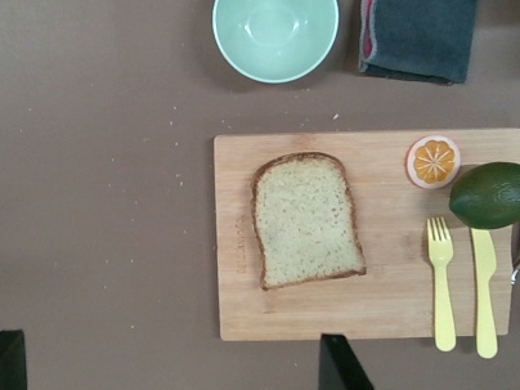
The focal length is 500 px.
Prompt: Is the orange slice @ (434, 161) neither left of the centre nor in the exact middle of the photo?
Response: yes

Prompt: To close up the packing gap between the gripper and the orange slice @ (434, 161), which direction should the orange slice @ (434, 161) be pushed, as seen from the camera, right or left?
Response: left

Prompt: Which way should the green fruit @ (494, 195) slide to reach the farther side edge of the photo, left or right?
Response: left

